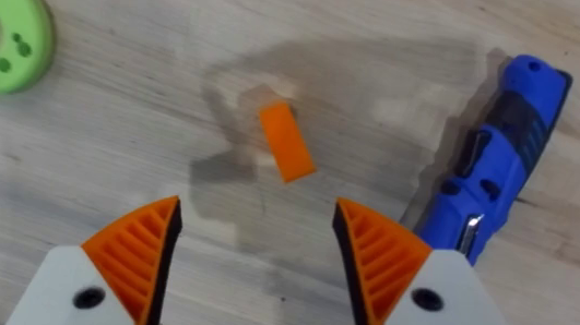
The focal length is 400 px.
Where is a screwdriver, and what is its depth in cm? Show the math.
Location: (488, 172)
Endpoints: (465, 141), (529, 176)
Size in the image = √((529 − 465)² + (176 − 141)²) = 73 px
Real size ≈ 4.9 cm
Distance = focal length × real size ÷ size in the image = 400 × 4.9 ÷ 73 = 26.8 cm
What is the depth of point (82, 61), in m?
0.29
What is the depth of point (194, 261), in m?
0.34
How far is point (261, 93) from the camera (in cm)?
29.9
